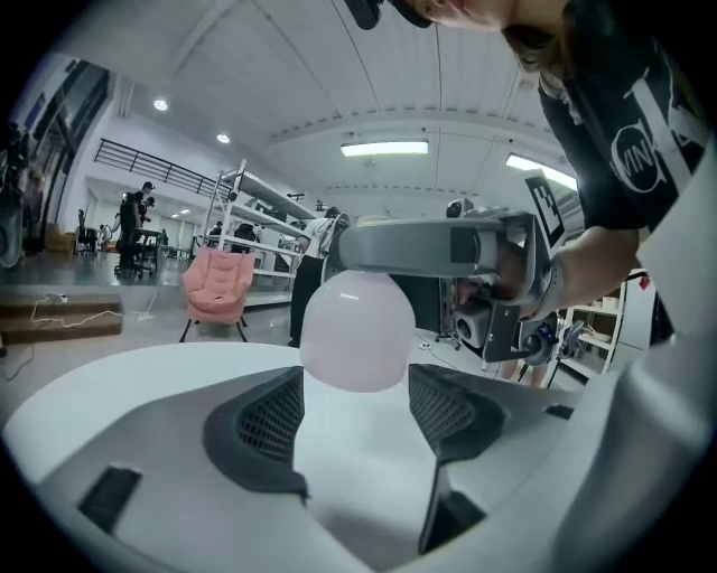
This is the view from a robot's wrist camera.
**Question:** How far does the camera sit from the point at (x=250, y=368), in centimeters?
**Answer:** 22.6 cm

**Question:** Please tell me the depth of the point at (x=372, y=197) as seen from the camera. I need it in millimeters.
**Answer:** 3930 mm

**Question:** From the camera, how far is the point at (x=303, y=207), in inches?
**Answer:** 110.8 in

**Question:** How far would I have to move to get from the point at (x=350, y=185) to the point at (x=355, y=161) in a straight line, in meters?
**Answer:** 0.954 m

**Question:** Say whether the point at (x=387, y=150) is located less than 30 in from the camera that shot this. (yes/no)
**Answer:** no

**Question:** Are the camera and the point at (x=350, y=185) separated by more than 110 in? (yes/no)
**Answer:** yes

